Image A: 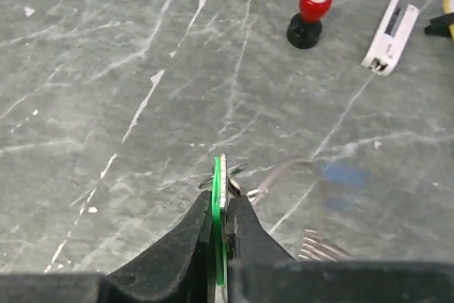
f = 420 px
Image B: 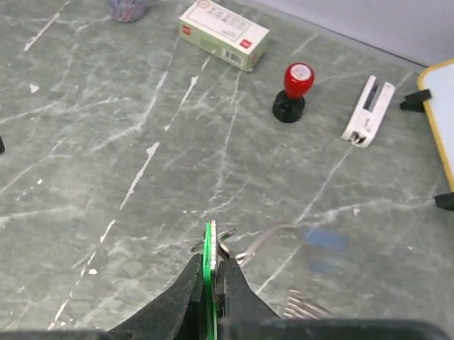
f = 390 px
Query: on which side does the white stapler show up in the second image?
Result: right
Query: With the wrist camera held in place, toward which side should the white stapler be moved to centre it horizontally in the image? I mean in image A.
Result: left
